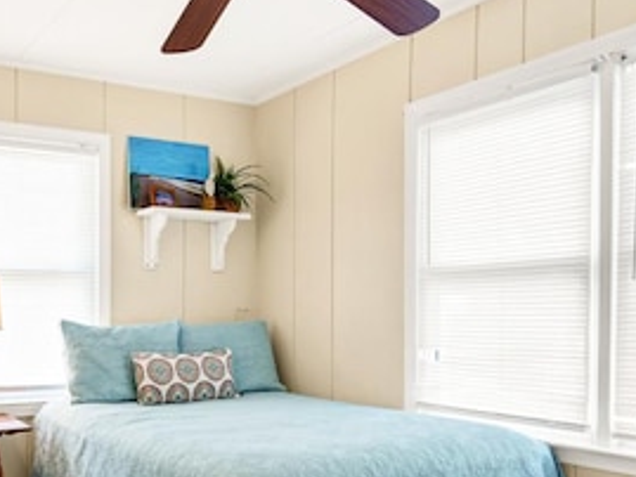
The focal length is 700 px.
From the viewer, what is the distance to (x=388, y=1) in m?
2.25

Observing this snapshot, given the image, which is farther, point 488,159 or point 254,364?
point 254,364

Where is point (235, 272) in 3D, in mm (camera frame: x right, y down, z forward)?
(-537, 221, 4436)

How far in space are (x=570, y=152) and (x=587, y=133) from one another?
9cm

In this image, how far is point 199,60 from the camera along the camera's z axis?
3875mm

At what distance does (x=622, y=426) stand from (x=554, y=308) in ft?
1.68

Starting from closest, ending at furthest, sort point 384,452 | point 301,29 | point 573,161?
point 384,452 → point 573,161 → point 301,29

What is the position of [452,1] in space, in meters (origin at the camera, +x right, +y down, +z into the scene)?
(0.54, -1.01, 3.40)

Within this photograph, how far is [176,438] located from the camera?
252cm

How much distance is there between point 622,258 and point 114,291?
2.49m

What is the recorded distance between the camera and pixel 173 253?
4158 millimetres

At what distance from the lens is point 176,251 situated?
417 cm

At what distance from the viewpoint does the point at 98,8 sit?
312 centimetres

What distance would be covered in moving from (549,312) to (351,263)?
112 centimetres

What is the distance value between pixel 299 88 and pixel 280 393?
5.83 ft

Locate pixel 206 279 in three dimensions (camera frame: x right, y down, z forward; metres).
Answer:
(-0.70, 0.26, 4.29)

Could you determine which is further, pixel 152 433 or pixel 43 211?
pixel 43 211

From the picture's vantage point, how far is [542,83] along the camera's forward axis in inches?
123

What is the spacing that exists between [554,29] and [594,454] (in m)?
1.64

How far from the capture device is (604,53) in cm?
293

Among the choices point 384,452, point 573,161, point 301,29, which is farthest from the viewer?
point 301,29

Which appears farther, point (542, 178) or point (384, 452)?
point (542, 178)

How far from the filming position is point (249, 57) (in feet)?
12.8
